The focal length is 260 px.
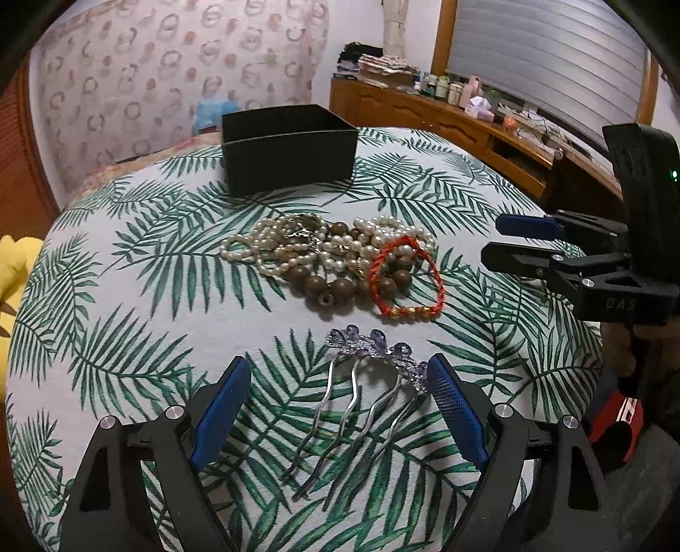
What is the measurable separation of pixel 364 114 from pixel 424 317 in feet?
6.490

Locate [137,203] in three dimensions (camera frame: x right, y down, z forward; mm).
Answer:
(-226, -96, 215)

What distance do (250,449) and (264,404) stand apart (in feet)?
0.080

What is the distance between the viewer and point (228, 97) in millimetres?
1470

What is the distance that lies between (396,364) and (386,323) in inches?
1.18

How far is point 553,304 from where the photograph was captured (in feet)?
0.597

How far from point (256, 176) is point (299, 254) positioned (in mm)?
104

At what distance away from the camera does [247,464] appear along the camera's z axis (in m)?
0.097

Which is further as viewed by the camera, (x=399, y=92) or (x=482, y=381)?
(x=399, y=92)

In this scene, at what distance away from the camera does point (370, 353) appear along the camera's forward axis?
0.134 meters

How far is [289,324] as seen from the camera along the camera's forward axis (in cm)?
14.8

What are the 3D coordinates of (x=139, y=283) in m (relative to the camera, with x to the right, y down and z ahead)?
(-0.149, -0.004, 0.152)

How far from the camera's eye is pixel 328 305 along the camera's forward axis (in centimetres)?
15.2

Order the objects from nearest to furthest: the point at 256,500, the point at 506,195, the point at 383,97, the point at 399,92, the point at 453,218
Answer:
the point at 256,500
the point at 453,218
the point at 506,195
the point at 399,92
the point at 383,97

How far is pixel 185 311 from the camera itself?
145mm

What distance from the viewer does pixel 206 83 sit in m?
1.296

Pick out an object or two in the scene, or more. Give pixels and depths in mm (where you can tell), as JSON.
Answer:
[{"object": "open black box", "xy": [291, 148], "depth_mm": 205}, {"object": "blue-jewelled hair comb", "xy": [374, 356], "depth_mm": 134}, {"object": "wooden-bead bracelet", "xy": [344, 289]}, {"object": "red cord bracelet", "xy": [407, 276]}]

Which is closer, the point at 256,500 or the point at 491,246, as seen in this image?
the point at 256,500
